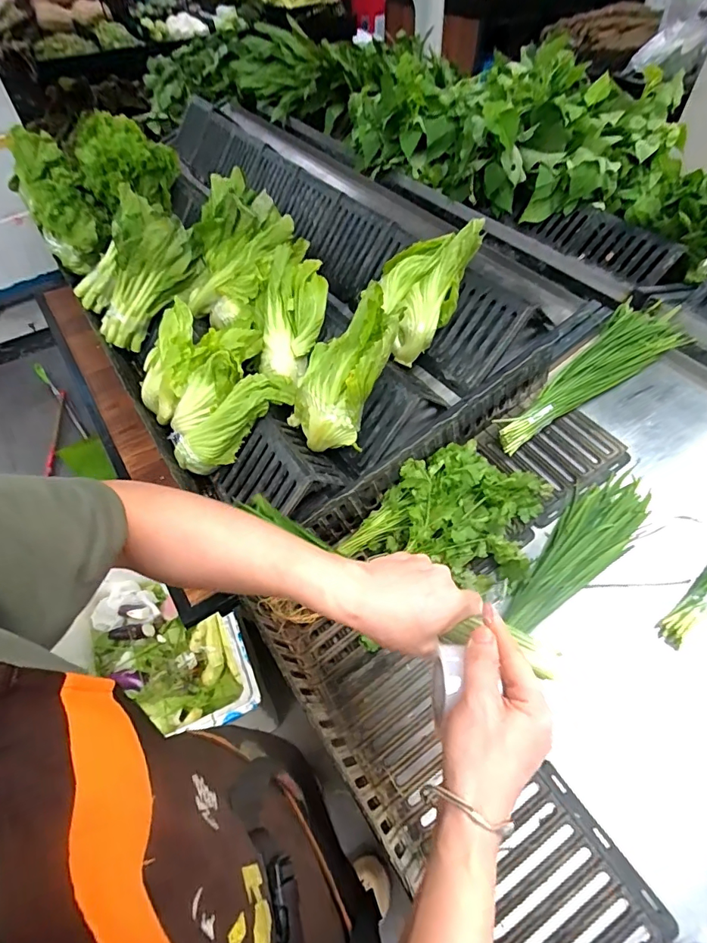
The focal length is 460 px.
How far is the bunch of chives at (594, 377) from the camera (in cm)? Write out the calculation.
Edges: (500, 422), (678, 308)
Actual size ≈ 32.3 cm
Apparent size = √((678 - 500)² + (422 - 308)²) = 211 px
Depth = focal length · actual size / apparent size = 460 · 32.3 / 211 = 70.4 cm
